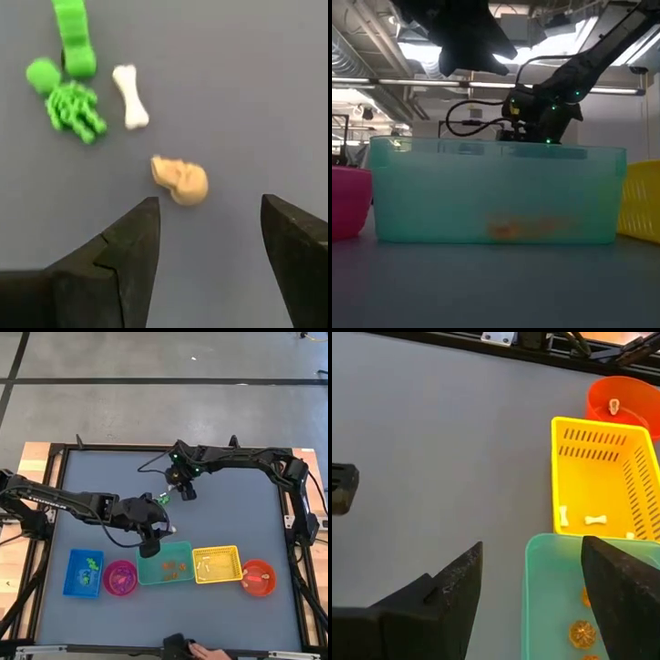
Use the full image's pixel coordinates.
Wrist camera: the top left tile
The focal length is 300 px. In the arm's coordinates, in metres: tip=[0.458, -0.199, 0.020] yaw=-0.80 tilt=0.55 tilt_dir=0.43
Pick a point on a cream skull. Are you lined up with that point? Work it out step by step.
Cream skull: pixel (180, 180)
Spot straight below the gripper: (197, 214)
Gap right in the image: about -0.010 m
Gap up in the image: about 0.013 m
Image right, in the arm's axes = (cos(yaw), sin(yaw)) = (cos(-0.80), sin(-0.80)) = (0.697, -0.717)
Image up, in the arm's axes = (-sin(yaw), cos(yaw)) = (0.717, 0.697)
Move = gap right * image right + gap up * image up = -0.010 * (0.697, -0.717) + 0.013 * (0.717, 0.697) = (0.002, 0.016) m
Goal = tip + move = (0.458, -0.199) + (0.002, 0.016) = (0.460, -0.183) m
Distance to move = sqrt(0.002^2 + 0.016^2) = 0.016 m
Lined up (within 0.02 m)? 0.016 < 0.02, so yes
